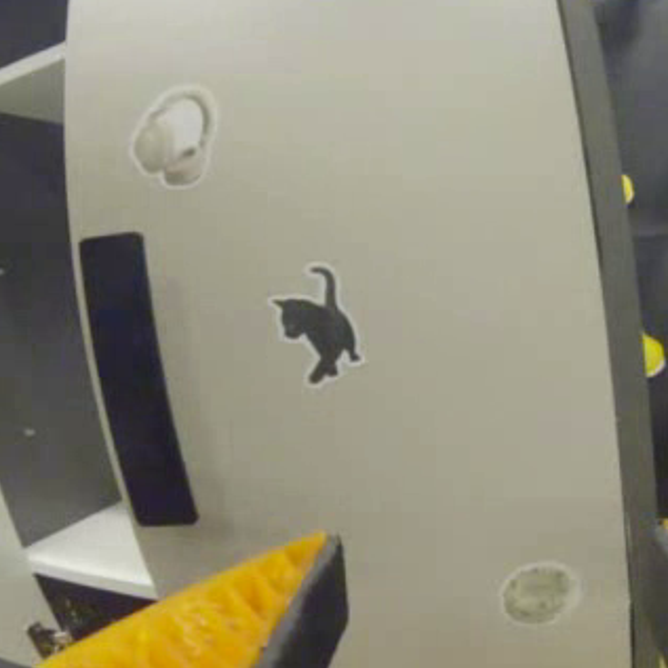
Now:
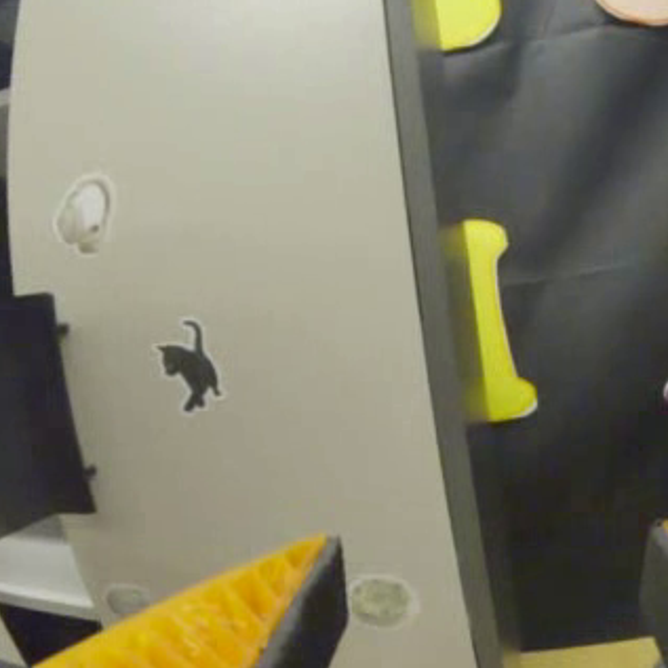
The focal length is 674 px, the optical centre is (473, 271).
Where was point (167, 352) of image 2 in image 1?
[288, 308]
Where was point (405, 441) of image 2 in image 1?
[579, 406]
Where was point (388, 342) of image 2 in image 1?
[569, 290]
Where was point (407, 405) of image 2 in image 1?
[584, 363]
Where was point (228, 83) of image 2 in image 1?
[374, 7]
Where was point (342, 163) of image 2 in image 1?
[512, 91]
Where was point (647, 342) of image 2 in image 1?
out of view
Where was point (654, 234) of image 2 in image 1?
out of view
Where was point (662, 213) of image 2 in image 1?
out of view
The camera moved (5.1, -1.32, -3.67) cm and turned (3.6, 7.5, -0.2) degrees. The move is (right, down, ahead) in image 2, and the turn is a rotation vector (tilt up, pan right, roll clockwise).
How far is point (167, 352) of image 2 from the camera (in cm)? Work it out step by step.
In image 1: (288, 308)
Lens distortion: too large to triangulate
Depth ≈ 38.6 cm
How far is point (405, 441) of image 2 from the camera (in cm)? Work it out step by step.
In image 1: (579, 406)
Lens distortion: too large to triangulate
Depth ≈ 37.0 cm
